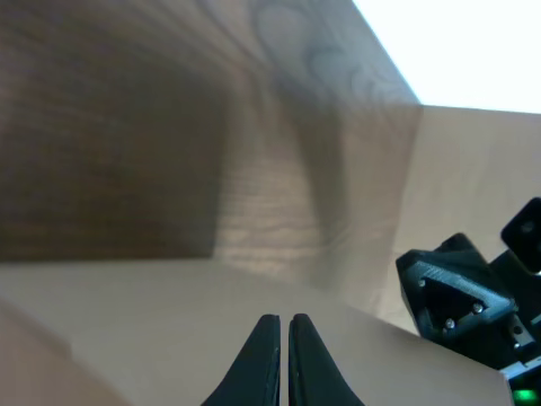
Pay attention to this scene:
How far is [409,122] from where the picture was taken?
877mm

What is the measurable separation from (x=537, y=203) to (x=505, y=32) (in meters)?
0.434

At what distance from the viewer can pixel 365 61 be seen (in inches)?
21.76

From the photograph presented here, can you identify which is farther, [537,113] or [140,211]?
[537,113]

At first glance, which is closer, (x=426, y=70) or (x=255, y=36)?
(x=255, y=36)

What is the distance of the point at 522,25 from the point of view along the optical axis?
1.694 ft

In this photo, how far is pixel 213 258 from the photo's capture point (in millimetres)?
335

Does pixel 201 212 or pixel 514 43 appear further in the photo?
pixel 514 43

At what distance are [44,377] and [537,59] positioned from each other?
30.88 inches

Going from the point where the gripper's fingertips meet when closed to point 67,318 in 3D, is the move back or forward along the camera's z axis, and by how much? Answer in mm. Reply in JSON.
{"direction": "forward", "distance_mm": 49}

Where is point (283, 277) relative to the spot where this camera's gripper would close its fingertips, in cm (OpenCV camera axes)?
(1.5, 6.2, 37.3)

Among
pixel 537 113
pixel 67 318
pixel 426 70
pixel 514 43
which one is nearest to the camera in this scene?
pixel 67 318

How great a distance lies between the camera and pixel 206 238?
321mm

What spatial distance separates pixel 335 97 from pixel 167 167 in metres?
0.299

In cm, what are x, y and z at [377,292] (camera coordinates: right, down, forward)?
(28.7, 24.2, 97.6)

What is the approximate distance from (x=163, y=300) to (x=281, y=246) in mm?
264

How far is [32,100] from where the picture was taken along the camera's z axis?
181 mm

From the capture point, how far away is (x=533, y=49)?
57.8cm

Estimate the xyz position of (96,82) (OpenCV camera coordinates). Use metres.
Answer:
(-0.097, -0.067, 0.207)

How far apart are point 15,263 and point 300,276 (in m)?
0.374

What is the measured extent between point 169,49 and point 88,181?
0.102 meters

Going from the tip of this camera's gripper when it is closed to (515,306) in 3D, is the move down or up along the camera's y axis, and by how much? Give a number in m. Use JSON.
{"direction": "down", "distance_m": 0.033}

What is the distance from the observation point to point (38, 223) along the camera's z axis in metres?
0.196

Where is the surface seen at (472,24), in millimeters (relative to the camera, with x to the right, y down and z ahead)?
(301, -266, 530)

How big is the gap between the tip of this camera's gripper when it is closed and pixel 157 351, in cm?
6.2

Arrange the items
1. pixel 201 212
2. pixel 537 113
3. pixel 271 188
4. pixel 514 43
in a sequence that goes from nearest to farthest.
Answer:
pixel 201 212, pixel 271 188, pixel 514 43, pixel 537 113

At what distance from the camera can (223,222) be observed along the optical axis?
0.337 m
